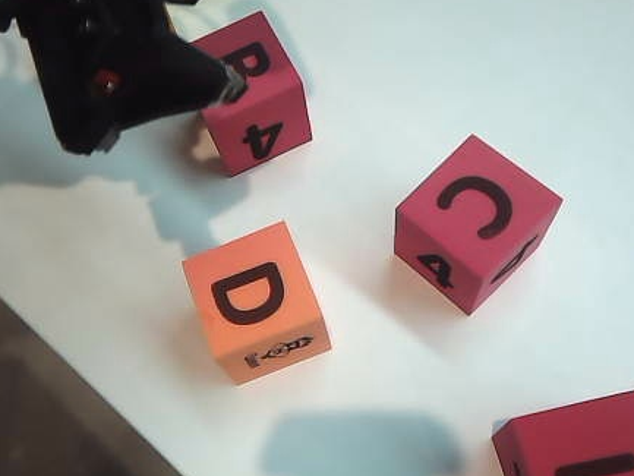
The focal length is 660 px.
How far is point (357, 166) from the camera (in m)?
0.362
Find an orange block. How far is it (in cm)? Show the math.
Position in the image: (251, 286)
Edges: (231, 242), (280, 368)
Apparent span = √((280 − 231)² + (368 − 242)²) = 135 px
Actual span ≈ 6.5 cm
Distance from the camera = focal length × actual span / apparent span = 660 × 6.5 / 135 = 31.8 cm
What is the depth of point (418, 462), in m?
0.307
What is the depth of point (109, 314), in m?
0.353
